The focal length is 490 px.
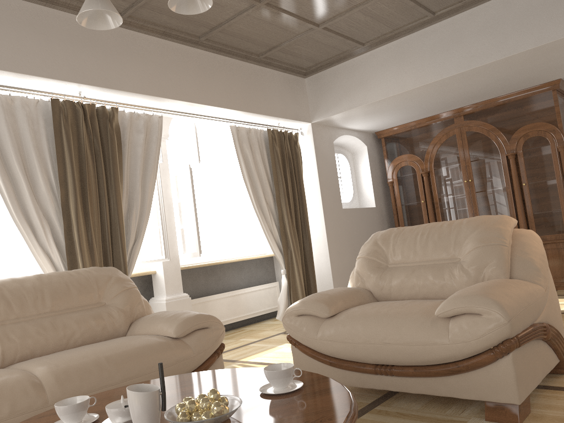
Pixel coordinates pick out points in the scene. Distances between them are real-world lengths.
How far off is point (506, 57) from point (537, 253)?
8.04ft

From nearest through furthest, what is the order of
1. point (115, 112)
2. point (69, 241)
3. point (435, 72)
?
1. point (69, 241)
2. point (115, 112)
3. point (435, 72)

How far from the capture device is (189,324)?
2736 mm

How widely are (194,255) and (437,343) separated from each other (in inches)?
121

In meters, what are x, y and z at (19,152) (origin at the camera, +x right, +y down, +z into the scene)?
(-1.88, -0.42, 3.49)

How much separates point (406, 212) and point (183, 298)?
133 inches

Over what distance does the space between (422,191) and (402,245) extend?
3645 mm

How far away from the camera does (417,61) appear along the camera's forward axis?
4.96m

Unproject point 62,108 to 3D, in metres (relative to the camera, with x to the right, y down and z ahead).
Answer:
(-1.67, -0.78, 3.71)

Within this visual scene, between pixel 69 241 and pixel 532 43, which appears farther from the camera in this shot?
pixel 532 43

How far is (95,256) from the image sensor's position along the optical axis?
368 cm

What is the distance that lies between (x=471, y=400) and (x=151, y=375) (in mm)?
1598

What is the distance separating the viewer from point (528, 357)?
2.20 metres

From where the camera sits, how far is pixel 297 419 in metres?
1.34

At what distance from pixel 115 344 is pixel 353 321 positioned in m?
1.25

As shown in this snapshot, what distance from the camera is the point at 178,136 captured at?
5630 millimetres

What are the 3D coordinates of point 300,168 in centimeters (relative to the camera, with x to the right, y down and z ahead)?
(22, -50, 573)

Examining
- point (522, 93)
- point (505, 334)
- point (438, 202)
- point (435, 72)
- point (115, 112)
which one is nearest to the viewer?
point (505, 334)

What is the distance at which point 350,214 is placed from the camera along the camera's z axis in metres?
6.22

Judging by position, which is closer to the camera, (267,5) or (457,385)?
(457,385)

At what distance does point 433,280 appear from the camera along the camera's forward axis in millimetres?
2788

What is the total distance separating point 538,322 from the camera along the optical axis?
2394 millimetres
